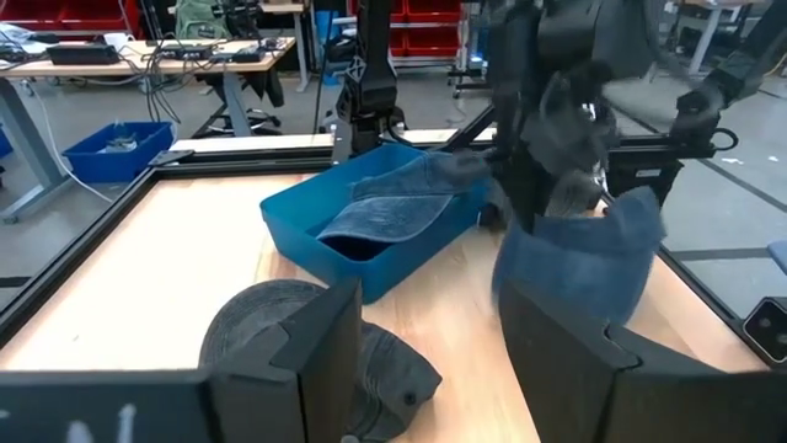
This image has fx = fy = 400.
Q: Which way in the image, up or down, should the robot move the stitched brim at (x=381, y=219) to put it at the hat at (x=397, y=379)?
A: down
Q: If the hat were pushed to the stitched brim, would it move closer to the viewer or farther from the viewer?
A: farther
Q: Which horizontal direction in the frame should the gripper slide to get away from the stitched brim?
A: right
